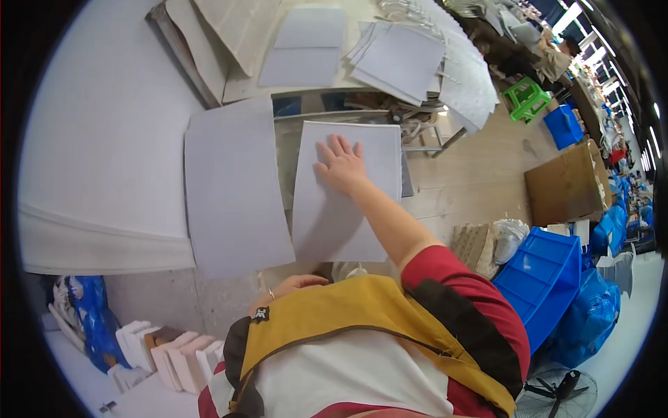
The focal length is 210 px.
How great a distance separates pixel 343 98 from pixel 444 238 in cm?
109.6

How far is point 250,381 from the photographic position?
0.588 feet

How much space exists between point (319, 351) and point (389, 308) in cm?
9.8

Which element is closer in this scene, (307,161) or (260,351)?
(260,351)

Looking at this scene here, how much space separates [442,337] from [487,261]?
1.16 meters

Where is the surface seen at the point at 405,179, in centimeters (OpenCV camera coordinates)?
(16.0, -6.8, 54.4)

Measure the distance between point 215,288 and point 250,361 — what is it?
3.897 feet

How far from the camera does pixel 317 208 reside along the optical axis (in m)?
0.51

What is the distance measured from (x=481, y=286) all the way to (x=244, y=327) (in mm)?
326

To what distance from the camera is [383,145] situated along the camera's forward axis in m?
0.55

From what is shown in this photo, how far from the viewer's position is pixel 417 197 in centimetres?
135.2

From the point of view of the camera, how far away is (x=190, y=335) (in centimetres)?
91.5

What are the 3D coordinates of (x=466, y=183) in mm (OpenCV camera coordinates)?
(1027, -182, 1579)

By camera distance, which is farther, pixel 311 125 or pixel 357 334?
pixel 311 125

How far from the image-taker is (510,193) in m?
1.78

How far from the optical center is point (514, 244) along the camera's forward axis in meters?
0.97

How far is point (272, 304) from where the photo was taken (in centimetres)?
30.6

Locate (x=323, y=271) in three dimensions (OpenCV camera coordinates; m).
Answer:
(-0.116, 0.374, 1.162)

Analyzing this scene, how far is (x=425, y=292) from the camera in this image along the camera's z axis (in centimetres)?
22.7

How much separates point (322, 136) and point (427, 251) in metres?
0.39
